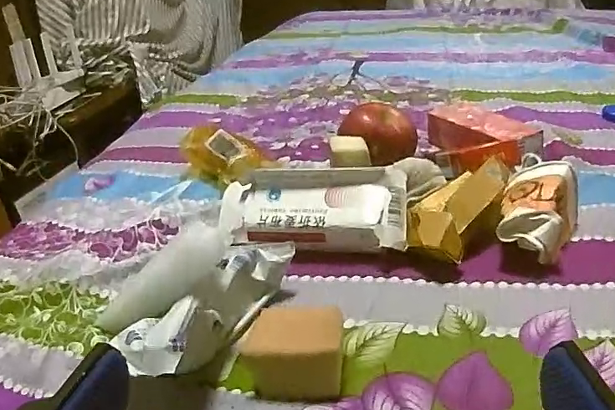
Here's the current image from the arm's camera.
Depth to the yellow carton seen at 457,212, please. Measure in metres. 0.344 metres
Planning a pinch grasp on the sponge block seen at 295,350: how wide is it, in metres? 0.052 metres
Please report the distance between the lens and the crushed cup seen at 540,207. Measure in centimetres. 32.2 centimetres
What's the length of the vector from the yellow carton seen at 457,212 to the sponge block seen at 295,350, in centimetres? 16.0 centimetres
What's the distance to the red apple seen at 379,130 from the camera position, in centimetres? 47.9 centimetres
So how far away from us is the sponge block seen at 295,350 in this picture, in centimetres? 23.8 centimetres
